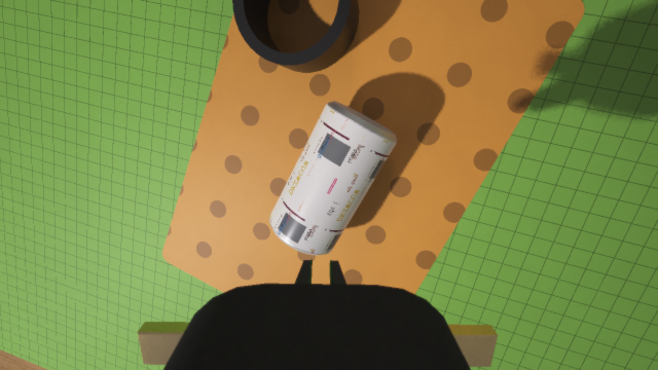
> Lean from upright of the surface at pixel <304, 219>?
90°
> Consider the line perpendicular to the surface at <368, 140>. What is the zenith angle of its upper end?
24°
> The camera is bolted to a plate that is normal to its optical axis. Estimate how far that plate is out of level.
17°
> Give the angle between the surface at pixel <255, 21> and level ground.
90°
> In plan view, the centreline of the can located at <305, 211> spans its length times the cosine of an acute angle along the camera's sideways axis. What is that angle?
62°
